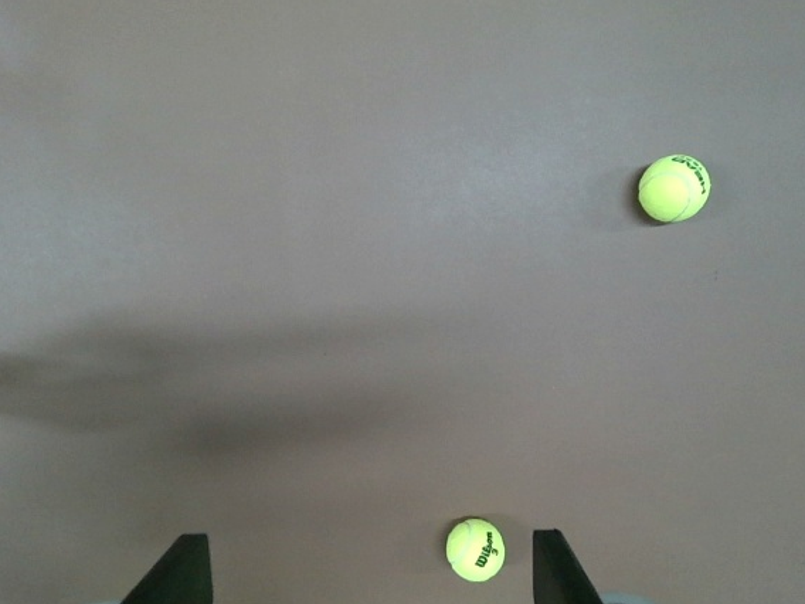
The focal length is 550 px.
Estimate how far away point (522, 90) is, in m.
0.578
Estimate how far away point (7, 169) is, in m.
0.614
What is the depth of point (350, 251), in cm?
61.8
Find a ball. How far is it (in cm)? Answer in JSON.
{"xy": [475, 547], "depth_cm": 62.0}
